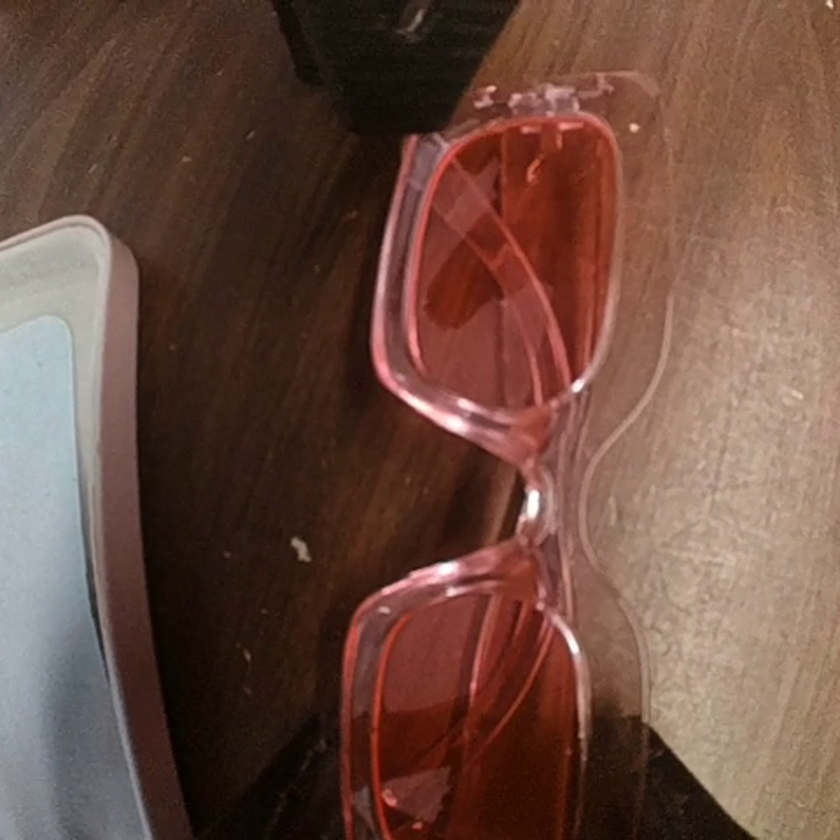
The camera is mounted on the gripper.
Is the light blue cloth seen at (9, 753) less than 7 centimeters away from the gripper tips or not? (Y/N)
N.
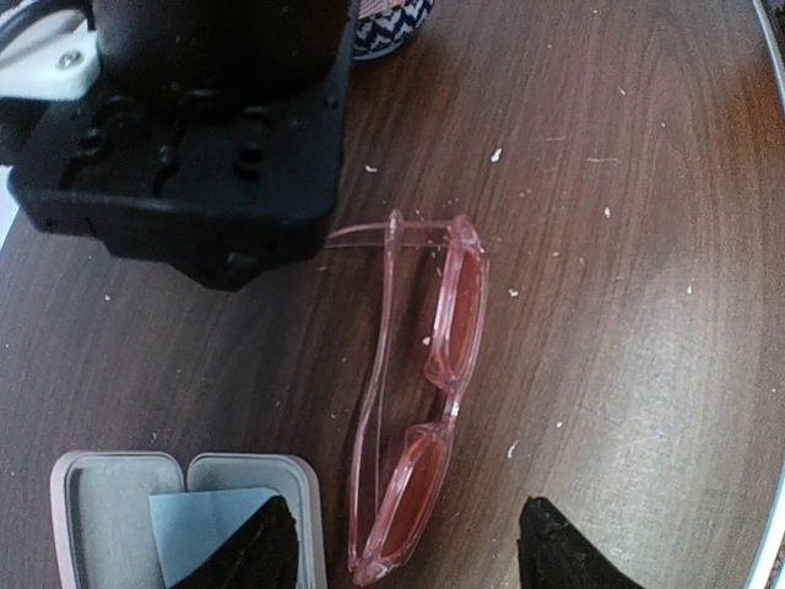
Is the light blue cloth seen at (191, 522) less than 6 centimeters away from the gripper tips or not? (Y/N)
N.
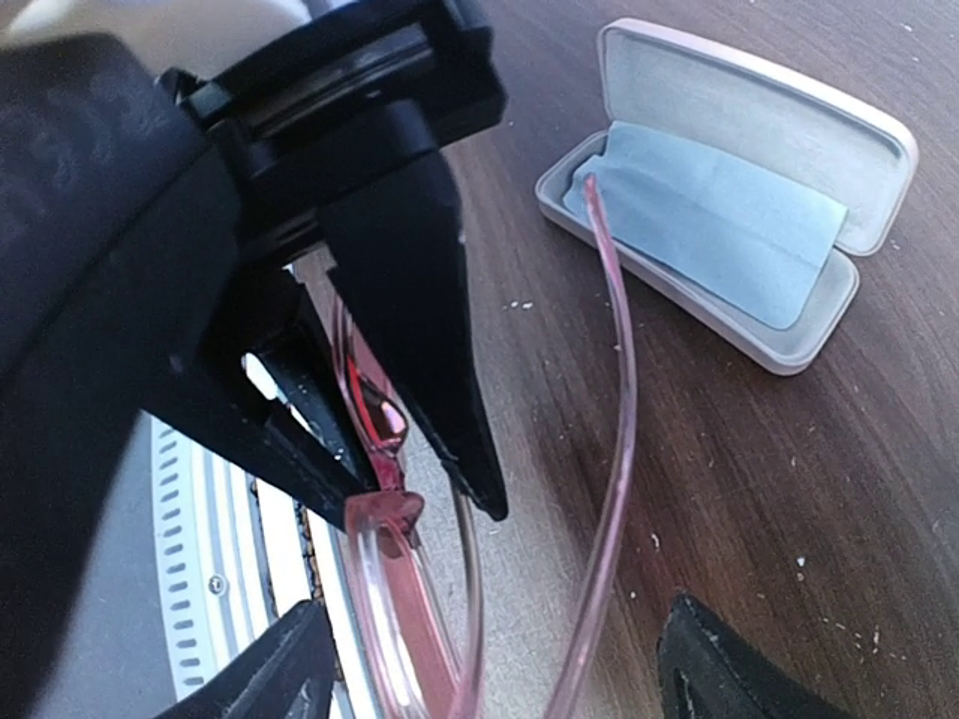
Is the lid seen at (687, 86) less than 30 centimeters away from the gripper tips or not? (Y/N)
Y.
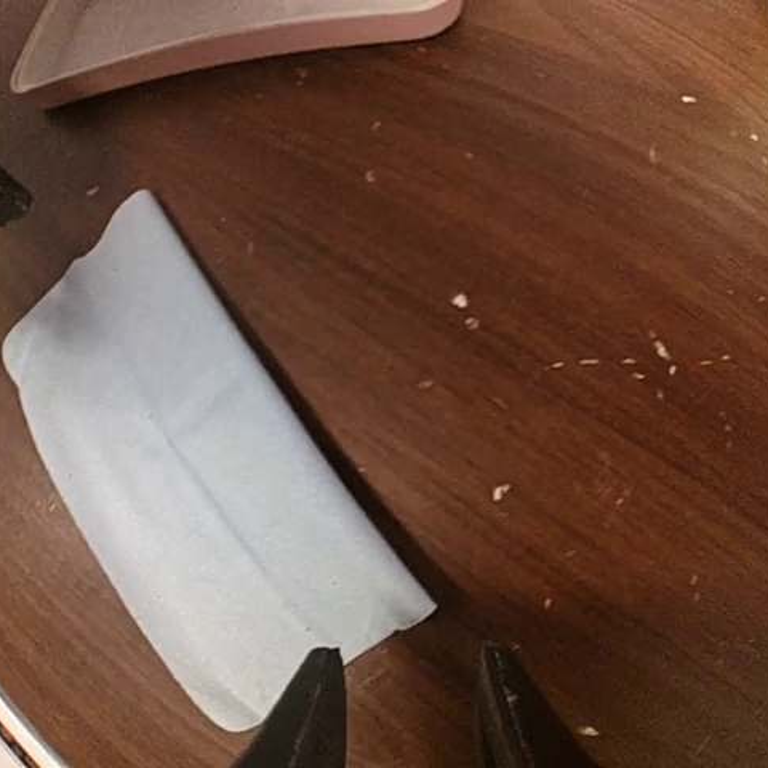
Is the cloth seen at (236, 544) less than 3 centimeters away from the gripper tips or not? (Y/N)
N.
